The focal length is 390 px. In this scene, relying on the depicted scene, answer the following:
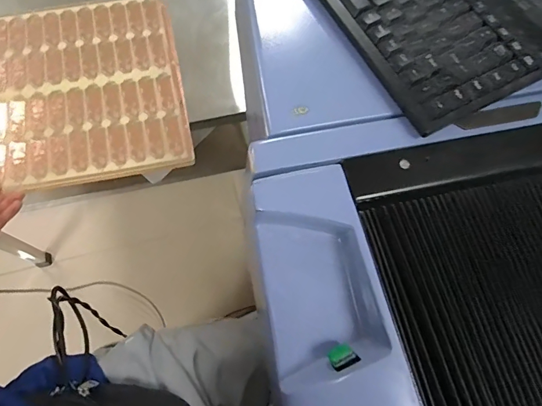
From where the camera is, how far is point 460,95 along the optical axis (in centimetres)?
33.0

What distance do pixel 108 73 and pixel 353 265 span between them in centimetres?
56.0

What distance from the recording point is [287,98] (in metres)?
0.34

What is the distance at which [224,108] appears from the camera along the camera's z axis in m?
0.66

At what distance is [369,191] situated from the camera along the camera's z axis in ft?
1.05

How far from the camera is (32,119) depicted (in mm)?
617

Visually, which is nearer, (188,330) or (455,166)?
(455,166)

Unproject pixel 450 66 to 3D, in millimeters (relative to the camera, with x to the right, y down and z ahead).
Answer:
(149, -115, 340)

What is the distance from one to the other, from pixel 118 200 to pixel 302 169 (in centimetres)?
106.5

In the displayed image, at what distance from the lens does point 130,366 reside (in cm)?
45.0

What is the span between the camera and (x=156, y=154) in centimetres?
61.5

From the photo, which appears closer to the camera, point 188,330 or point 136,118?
point 188,330

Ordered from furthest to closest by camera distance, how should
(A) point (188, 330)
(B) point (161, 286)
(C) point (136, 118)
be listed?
(B) point (161, 286), (C) point (136, 118), (A) point (188, 330)

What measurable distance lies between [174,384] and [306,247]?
0.27 m

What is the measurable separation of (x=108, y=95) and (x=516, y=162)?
0.59 meters

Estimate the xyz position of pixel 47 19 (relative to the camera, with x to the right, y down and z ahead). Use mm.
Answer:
(-412, -337, 695)

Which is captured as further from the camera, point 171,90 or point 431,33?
point 171,90

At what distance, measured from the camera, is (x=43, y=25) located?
68.8 cm

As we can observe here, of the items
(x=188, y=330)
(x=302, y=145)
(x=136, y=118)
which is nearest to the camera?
(x=302, y=145)

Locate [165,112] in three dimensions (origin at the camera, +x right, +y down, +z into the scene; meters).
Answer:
(-0.179, -0.150, 0.644)

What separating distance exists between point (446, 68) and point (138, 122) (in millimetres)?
472

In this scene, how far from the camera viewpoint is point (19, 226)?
1.12 m

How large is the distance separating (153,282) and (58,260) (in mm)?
296
